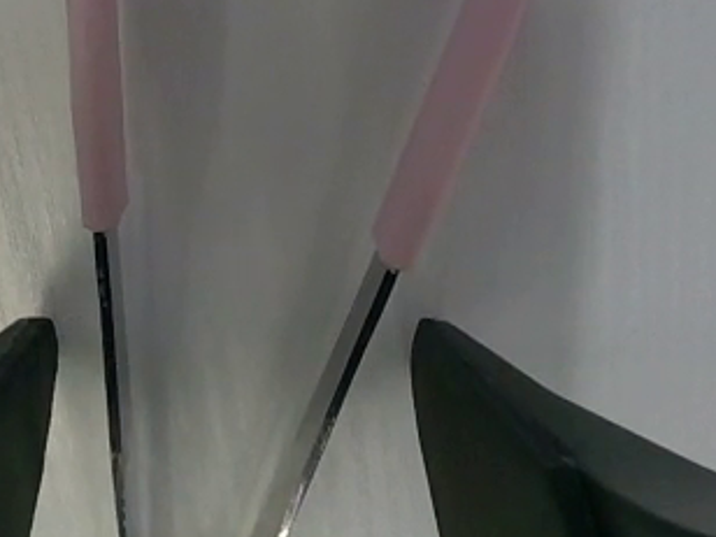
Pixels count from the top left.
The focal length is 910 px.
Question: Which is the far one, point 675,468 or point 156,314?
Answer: point 156,314

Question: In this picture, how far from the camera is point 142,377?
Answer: 15.1 centimeters

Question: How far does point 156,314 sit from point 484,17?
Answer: 6.9 centimeters

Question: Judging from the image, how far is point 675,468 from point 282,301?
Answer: 7.2 centimeters

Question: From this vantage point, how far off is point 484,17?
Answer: 13.7 centimeters

